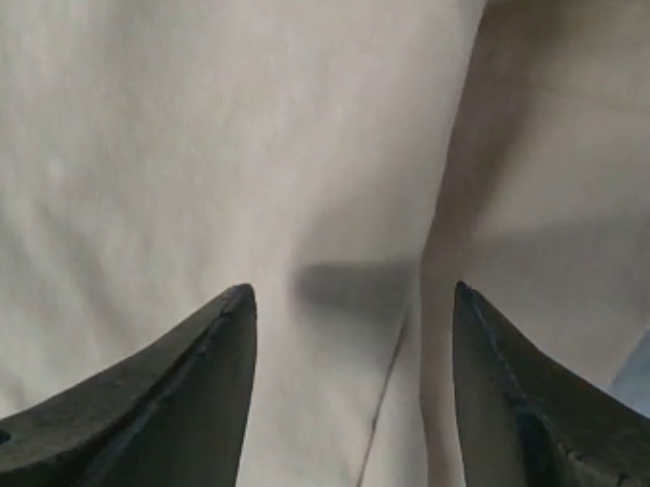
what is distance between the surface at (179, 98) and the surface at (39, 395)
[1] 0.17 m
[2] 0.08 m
2
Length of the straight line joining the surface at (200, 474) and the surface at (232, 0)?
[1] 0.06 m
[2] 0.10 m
2
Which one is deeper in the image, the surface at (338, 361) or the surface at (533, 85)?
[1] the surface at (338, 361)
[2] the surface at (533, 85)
1
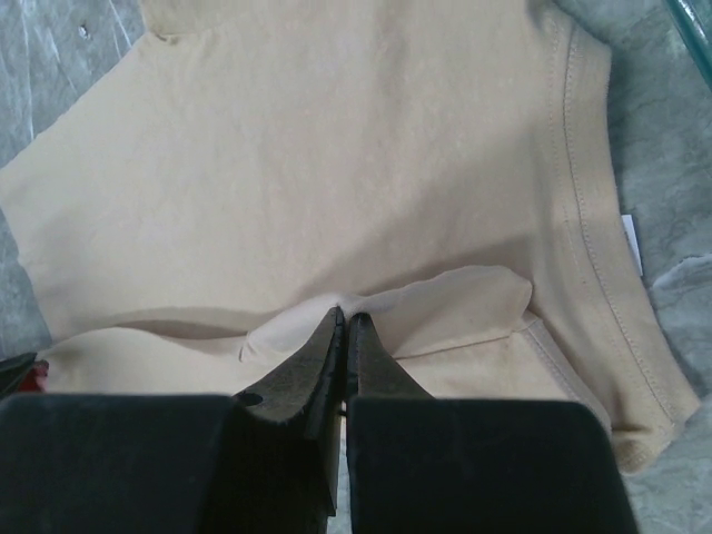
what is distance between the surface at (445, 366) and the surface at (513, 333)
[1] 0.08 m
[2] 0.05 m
2
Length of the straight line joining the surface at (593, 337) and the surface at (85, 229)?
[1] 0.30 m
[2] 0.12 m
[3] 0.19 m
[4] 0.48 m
4
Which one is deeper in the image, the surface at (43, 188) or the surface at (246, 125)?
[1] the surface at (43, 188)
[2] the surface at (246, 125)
1
